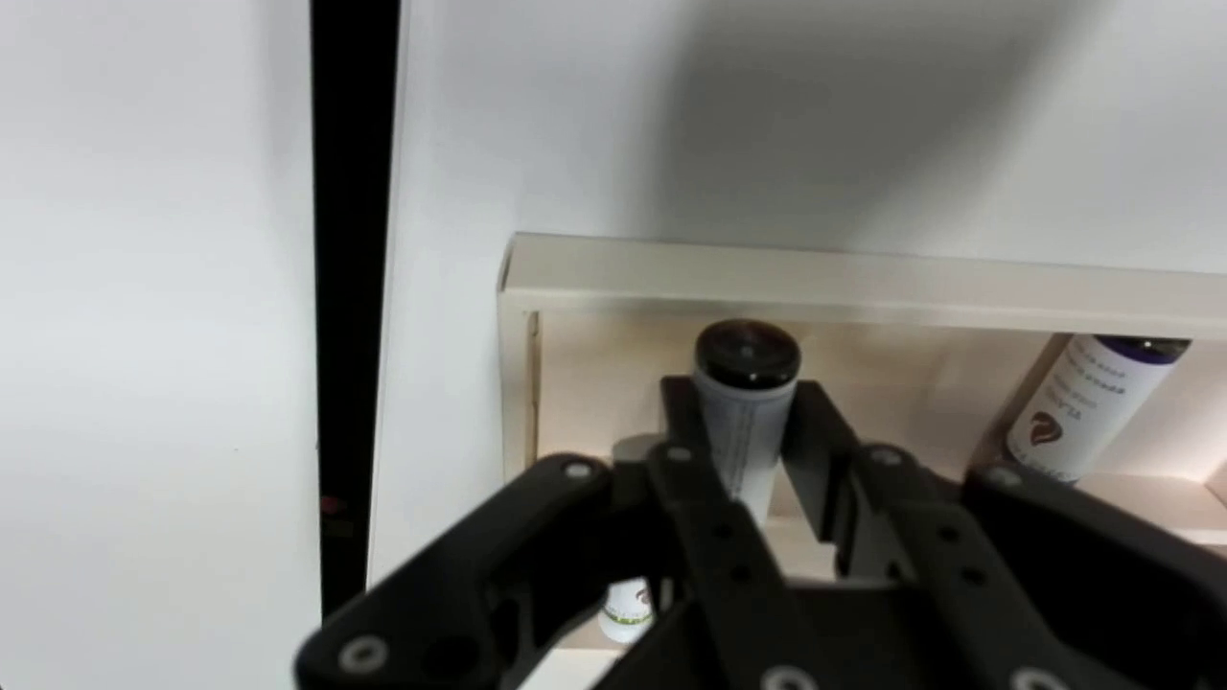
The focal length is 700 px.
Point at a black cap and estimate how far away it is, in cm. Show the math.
Position in the image: (748, 353)
Endpoints: (695, 354), (799, 354)
Span in the image = 799 − 695 = 104 px
Physical span ≈ 2.3 cm
Distance from the camera = focal length × physical span ÷ span in the image = 700 × 2.3 ÷ 104 = 15.5 cm
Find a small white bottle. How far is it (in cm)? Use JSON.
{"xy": [1109, 370], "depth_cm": 18.9}
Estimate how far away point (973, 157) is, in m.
0.17
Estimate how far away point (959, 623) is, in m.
0.08
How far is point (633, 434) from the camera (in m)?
0.23
